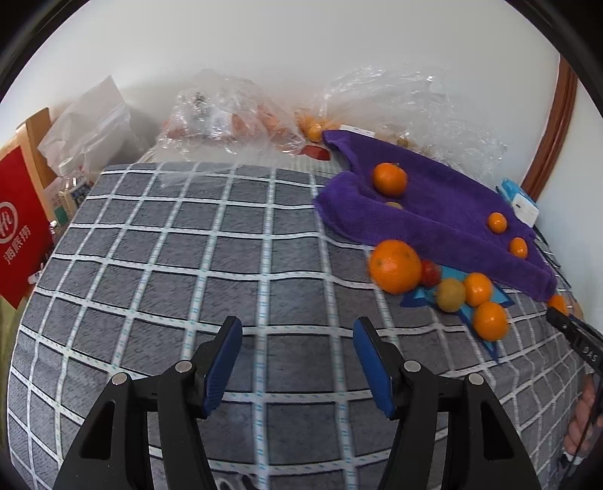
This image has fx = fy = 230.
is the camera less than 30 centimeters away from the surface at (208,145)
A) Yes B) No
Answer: A) Yes
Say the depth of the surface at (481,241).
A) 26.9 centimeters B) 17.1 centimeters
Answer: B) 17.1 centimeters
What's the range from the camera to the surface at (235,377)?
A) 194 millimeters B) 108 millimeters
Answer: B) 108 millimeters
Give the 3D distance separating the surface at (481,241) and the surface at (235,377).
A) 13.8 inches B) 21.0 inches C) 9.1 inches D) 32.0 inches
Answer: C) 9.1 inches
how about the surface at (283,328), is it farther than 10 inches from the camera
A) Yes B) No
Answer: B) No
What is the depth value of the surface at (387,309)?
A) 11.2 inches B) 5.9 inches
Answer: B) 5.9 inches
